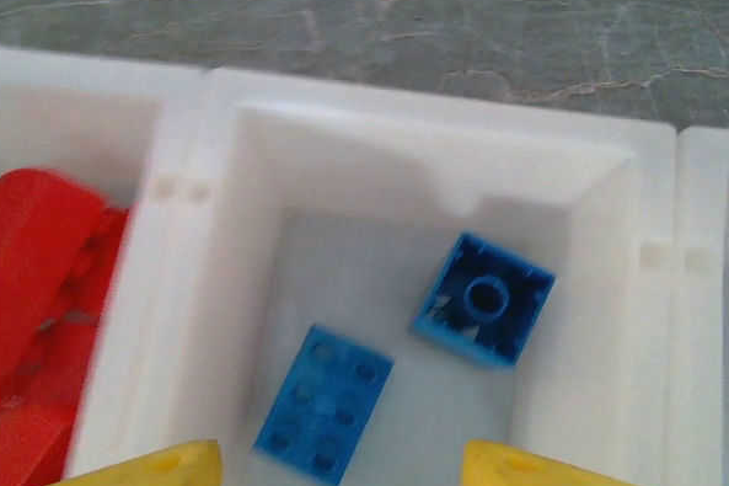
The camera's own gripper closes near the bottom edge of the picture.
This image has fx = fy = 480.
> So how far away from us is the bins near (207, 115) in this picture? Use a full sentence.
The bins near (207, 115) lie at roughly 12.5 cm from the camera.
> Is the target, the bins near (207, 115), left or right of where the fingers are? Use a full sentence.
For alignment with the bins near (207, 115), the direction of travel is left.
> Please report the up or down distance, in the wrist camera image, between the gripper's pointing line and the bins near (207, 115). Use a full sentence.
In the wrist view, the vertical jog that puts the tool tip in line with the bins near (207, 115) is 5.7 cm up.
